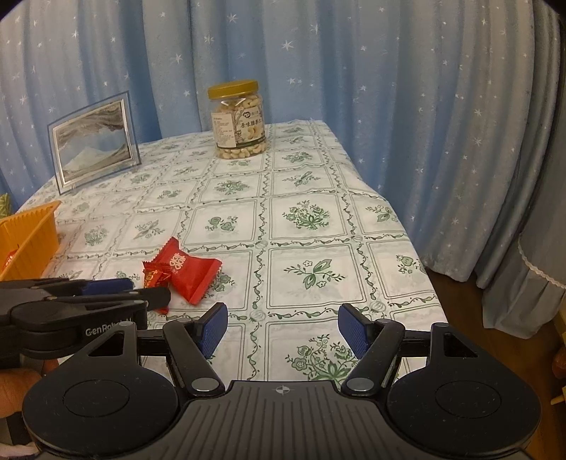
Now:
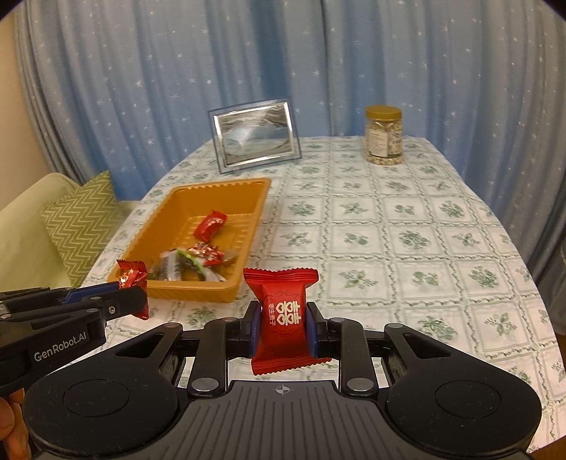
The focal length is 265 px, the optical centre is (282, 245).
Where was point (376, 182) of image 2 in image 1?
[205, 184]
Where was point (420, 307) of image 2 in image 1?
hidden
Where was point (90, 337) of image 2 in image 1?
on the gripper
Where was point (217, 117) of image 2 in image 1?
[54, 130]
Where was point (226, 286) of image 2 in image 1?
out of view
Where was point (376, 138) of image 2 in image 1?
[219, 123]
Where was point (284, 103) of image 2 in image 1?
[121, 100]
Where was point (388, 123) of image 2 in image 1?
[238, 100]
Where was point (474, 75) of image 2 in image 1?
[390, 38]
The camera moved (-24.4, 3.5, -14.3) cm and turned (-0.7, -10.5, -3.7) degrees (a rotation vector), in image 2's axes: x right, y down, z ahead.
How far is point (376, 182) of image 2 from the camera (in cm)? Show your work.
In image 1: (205, 184)
Lens distortion: too large to triangulate
Estimated depth ≈ 54.1 cm
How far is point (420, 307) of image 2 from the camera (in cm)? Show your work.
In image 1: hidden, so can't triangulate
Estimated depth ≈ 29.9 cm
